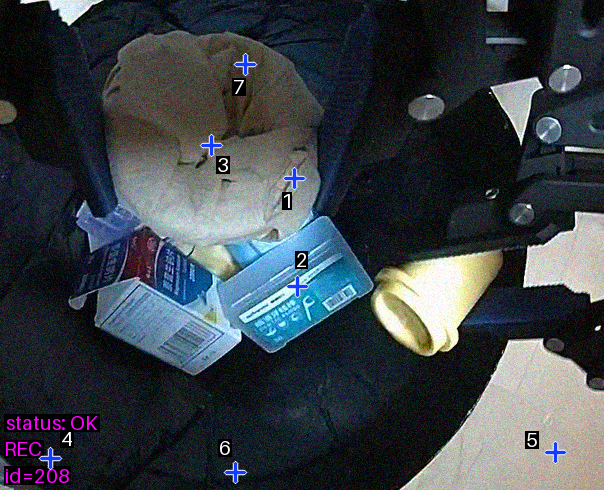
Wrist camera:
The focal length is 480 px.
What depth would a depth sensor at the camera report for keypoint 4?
The depth is 146 mm.
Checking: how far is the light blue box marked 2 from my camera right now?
It's about 271 mm away.
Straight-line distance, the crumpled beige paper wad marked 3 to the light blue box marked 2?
173 mm
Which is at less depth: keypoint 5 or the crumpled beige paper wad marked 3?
The crumpled beige paper wad marked 3 is the nearer one.
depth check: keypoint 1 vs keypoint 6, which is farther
The more distant is keypoint 6.
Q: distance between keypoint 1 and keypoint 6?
About 165 mm.
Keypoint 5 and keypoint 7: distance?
About 1584 mm apart.
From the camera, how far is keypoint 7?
Approximately 106 mm.
